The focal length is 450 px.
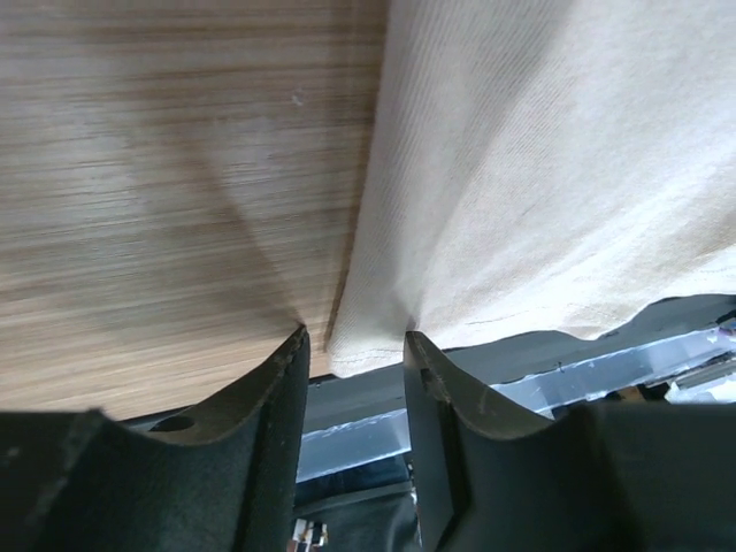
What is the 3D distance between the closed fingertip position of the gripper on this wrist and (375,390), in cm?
10.7

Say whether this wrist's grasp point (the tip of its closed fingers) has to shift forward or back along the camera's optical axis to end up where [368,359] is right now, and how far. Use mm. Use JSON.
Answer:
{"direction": "forward", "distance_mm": 28}

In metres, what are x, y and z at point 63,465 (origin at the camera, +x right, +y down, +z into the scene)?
(-0.021, 0.013, 0.031)

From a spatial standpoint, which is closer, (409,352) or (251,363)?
(409,352)

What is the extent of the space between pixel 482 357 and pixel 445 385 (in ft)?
0.551

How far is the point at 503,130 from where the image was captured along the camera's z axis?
8.3 cm

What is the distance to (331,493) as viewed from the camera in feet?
3.152

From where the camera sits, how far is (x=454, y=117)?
77 mm

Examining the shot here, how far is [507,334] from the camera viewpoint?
0.610ft

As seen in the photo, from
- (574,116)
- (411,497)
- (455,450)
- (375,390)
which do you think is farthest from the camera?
(411,497)

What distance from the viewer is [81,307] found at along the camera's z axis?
99mm

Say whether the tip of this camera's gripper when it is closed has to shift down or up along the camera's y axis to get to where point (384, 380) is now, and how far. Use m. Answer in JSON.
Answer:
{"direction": "down", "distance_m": 0.035}

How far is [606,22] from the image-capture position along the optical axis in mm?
66

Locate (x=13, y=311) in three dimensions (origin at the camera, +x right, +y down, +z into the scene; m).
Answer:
(-0.074, 0.007, 0.093)

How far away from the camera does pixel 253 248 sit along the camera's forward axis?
9.7 cm

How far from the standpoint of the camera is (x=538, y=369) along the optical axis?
1.092 ft

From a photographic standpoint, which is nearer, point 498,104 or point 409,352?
point 498,104

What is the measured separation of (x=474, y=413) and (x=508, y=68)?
56mm

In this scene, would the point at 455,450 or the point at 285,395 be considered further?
the point at 285,395

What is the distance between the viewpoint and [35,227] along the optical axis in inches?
2.89

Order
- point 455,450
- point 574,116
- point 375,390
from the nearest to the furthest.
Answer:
point 455,450 → point 574,116 → point 375,390

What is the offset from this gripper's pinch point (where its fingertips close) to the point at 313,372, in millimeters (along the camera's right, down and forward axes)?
(-21, 23, 48)

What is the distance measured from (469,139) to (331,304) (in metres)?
0.070

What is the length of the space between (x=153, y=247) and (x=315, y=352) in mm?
95

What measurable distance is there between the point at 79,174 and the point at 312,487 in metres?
1.005

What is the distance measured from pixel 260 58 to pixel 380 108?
21 millimetres

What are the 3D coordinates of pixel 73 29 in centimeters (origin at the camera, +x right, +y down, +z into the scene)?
(-3.2, -2.7, 4.9)
